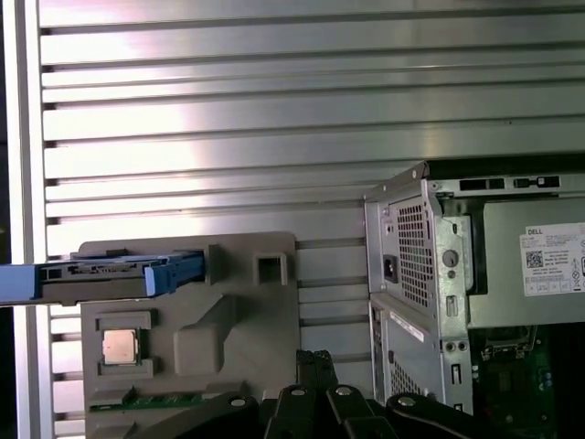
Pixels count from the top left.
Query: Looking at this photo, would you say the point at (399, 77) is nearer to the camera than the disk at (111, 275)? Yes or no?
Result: No.
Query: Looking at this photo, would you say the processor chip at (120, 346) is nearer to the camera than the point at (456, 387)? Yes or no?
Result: No.
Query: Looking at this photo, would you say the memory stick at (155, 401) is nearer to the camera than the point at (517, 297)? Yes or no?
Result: No.
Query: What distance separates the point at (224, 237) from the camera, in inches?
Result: 14.5 in.
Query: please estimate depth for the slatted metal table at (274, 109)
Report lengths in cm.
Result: 37.8 cm.
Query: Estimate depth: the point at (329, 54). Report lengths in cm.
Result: 38.0 cm.
